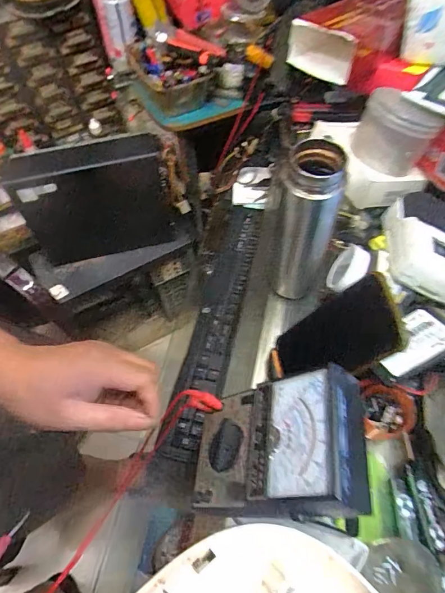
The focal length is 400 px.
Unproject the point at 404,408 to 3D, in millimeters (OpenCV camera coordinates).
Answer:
(197, 121, 435)

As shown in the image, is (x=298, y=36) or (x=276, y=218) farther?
(x=276, y=218)

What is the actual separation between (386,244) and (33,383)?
15.44 inches

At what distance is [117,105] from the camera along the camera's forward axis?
94.5 centimetres

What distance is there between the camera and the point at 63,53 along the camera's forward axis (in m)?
0.840

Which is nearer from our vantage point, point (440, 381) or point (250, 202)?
point (440, 381)

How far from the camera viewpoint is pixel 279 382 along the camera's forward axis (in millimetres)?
382

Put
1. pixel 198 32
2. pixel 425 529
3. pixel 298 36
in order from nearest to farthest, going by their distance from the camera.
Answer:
pixel 425 529 → pixel 298 36 → pixel 198 32

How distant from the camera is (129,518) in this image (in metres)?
1.132

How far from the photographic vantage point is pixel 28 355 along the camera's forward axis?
34.1 centimetres

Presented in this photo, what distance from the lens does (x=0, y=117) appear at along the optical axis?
87.7cm

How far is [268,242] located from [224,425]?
35.4 cm

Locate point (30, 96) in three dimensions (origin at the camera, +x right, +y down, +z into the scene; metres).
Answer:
(-0.427, -0.444, 0.895)

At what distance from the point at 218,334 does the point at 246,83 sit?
468 millimetres

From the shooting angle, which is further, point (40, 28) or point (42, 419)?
point (40, 28)

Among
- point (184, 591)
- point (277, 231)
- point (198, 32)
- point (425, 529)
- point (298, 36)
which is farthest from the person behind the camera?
point (198, 32)

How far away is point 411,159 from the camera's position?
47.5 centimetres

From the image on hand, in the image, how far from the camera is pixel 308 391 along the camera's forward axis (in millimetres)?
358

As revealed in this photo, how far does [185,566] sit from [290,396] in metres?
0.159

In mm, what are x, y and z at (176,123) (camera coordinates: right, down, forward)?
(-88, -332, 776)

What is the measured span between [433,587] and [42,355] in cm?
41.3

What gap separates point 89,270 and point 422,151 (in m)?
0.804

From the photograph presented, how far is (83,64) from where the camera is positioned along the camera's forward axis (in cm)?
87.3
